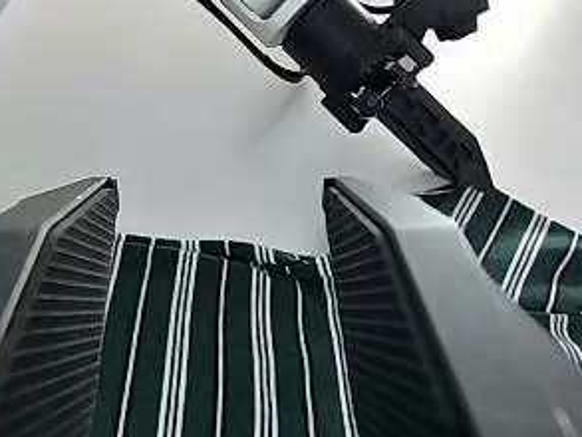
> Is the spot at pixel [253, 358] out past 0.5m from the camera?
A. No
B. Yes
A
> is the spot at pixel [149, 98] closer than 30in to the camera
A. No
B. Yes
B
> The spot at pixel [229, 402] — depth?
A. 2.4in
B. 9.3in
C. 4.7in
B
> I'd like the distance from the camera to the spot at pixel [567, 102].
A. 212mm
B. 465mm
B
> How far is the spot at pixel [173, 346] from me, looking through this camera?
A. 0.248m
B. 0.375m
A
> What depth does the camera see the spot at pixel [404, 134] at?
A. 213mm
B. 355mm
B
